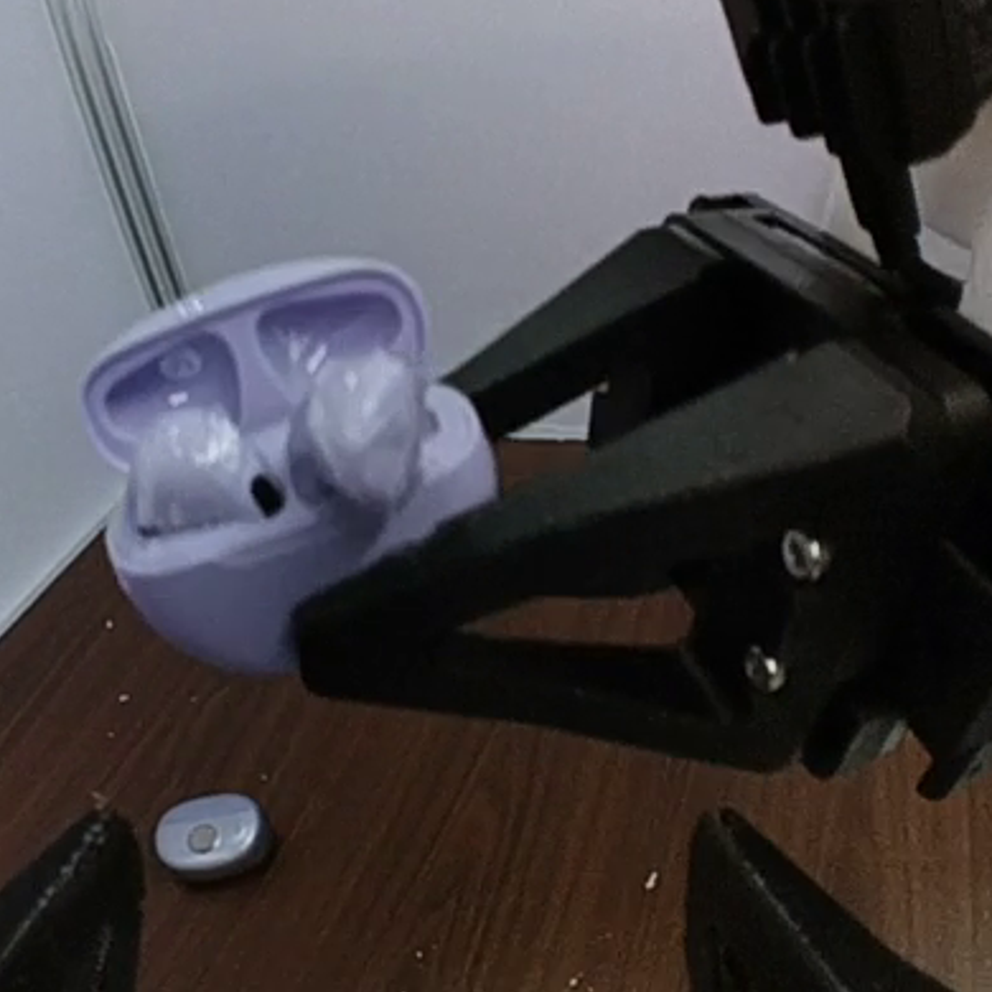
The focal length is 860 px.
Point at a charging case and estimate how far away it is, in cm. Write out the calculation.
Location: (237, 352)
Opposite edges: (202, 294), (337, 581)
Apparent size = sqrt((337 - 202)**2 + (581 - 294)**2) = 317 px
Real size ~ 3.9 cm
Depth = focal length * real size / apparent size = 860 * 3.9 / 317 = 10.6 cm
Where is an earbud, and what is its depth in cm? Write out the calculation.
Location: (197, 474)
Opposite edges: (131, 478), (261, 457)
Apparent size = sqrt((261 - 131)**2 + (478 - 457)**2) = 132 px
Real size ~ 1.6 cm
Depth = focal length * real size / apparent size = 860 * 1.6 / 132 = 10.4 cm
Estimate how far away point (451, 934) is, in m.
0.35
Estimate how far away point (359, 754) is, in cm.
45.6
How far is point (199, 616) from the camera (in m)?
0.10
